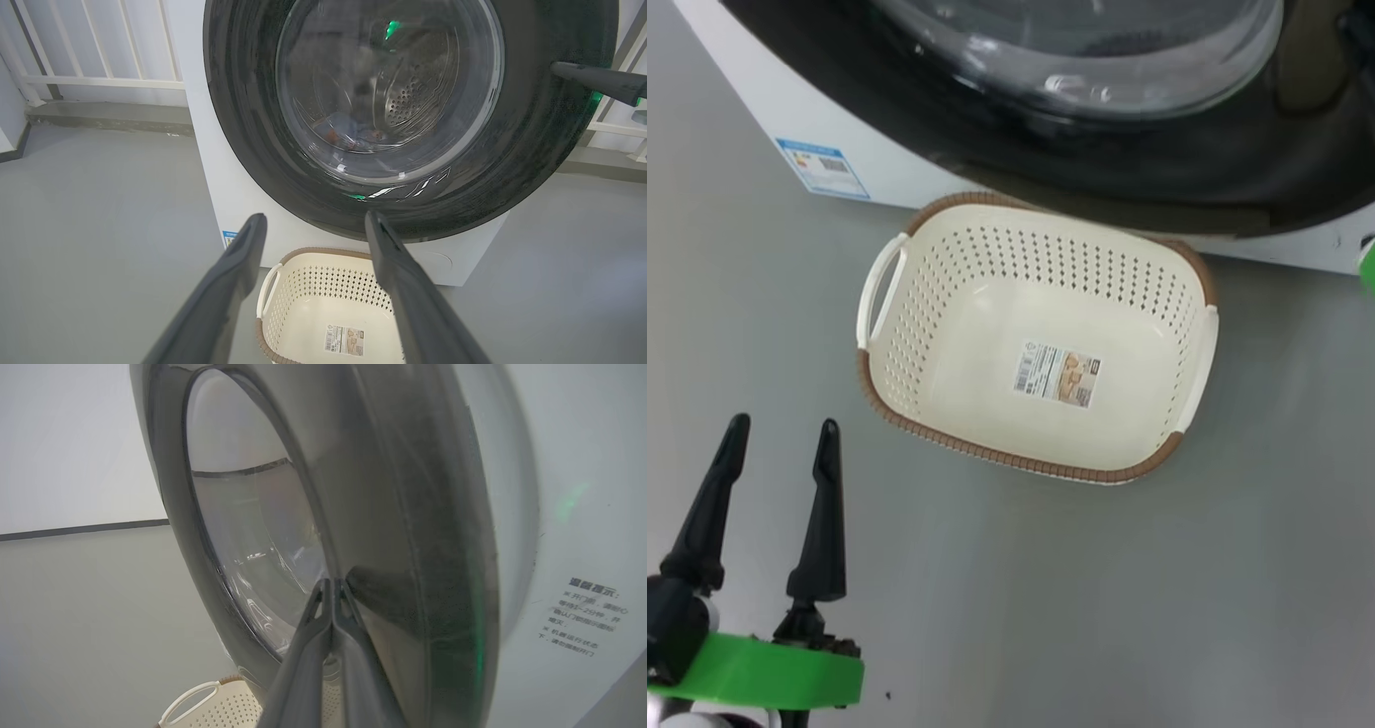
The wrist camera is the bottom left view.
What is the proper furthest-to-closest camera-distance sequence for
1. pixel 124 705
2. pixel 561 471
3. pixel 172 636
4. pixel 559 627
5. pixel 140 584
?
pixel 140 584
pixel 172 636
pixel 124 705
pixel 559 627
pixel 561 471

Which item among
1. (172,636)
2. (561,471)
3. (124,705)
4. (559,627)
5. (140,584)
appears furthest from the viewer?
(140,584)

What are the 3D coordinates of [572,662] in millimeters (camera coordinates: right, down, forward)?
(128, 61, 118)

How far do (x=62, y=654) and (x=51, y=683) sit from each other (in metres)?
0.100

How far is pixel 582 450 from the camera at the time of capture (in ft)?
0.291

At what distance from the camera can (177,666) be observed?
2.039 ft

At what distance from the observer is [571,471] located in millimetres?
93

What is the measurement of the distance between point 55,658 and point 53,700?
0.154m

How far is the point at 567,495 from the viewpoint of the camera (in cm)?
9.7

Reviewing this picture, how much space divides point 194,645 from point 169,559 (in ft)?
1.816

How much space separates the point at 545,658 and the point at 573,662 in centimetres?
1.2

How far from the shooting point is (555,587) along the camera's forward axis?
11.2 centimetres

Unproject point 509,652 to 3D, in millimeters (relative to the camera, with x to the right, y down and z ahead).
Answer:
(108, 63, 138)

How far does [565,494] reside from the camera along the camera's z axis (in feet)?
0.318

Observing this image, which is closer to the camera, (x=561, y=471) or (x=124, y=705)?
(x=561, y=471)

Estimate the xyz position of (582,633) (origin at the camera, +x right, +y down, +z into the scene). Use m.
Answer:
(0.125, 0.043, 0.110)

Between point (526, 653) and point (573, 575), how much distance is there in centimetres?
5.3

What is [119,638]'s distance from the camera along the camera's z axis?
2.304 ft

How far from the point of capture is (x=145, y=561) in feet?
3.392

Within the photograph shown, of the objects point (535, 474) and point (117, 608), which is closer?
point (535, 474)

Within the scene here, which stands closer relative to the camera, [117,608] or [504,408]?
[504,408]

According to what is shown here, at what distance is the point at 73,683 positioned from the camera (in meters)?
0.575

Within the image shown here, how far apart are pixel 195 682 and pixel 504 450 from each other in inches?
28.09
